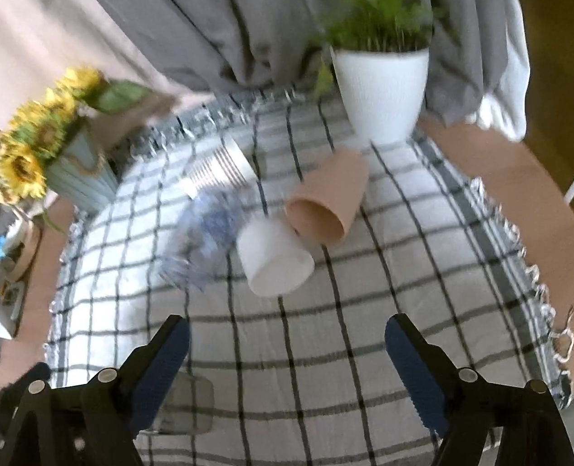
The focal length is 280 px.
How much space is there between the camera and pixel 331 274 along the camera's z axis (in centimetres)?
29.9

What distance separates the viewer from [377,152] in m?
0.39

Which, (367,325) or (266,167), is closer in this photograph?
(367,325)

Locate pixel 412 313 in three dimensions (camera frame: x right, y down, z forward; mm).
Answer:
(127, 81, 254)

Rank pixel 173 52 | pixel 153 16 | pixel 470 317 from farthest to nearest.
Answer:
pixel 173 52 > pixel 153 16 > pixel 470 317

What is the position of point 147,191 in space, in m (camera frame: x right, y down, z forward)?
(-0.251, -0.075, 0.457)

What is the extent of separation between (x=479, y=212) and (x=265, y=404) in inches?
13.17

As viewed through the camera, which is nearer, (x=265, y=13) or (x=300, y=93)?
(x=265, y=13)

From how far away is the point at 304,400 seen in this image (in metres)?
0.23

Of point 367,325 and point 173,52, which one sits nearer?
point 367,325

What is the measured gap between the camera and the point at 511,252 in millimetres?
254

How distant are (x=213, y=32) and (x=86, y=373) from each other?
1.892 feet

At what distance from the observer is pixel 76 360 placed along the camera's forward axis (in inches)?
11.43

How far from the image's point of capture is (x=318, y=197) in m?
0.28

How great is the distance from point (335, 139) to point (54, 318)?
569 millimetres

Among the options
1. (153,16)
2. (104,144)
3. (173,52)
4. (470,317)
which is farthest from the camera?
(104,144)

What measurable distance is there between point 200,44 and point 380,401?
0.57 metres

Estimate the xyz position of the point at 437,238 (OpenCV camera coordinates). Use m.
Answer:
(0.176, 0.006, 0.293)

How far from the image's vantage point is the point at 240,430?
22.0 centimetres

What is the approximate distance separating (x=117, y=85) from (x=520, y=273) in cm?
66.9

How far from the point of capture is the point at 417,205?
0.32 m

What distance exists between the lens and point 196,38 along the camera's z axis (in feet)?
1.25

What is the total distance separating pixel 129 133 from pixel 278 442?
2.007 feet
